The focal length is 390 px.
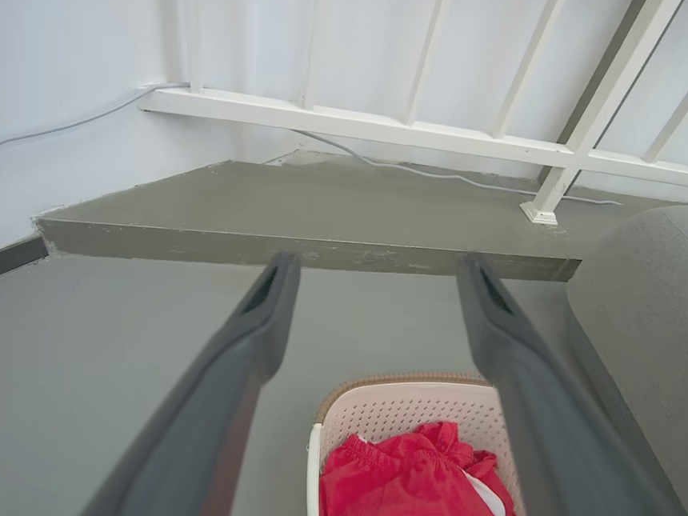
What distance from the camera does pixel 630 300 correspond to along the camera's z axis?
53.4 centimetres

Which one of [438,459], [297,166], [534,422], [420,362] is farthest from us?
[297,166]

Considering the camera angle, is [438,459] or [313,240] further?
[313,240]

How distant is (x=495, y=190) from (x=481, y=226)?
17.6 cm

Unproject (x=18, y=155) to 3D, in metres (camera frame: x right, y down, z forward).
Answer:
(-0.466, -0.147, 0.558)

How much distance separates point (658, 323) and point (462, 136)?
0.446 meters

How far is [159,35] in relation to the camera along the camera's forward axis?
1.971ft

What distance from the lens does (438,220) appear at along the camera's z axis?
82.6cm

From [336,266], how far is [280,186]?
0.212 meters

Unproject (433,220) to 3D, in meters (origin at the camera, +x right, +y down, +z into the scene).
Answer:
(0.190, -0.081, 0.823)

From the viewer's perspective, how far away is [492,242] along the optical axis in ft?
2.627

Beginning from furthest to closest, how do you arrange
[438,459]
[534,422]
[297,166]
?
[297,166]
[438,459]
[534,422]

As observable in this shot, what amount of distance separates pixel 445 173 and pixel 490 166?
4.92 inches

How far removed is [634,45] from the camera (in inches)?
25.50

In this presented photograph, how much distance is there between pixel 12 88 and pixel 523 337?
678mm

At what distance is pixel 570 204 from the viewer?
0.983 metres

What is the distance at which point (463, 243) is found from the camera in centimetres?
77.8

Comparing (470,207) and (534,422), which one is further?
(470,207)

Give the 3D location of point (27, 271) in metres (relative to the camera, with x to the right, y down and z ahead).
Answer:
(-0.519, 0.022, 0.651)

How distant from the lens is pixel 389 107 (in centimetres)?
92.8

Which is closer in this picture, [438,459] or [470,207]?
[438,459]

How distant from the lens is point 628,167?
80.8 centimetres

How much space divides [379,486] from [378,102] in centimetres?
79.1
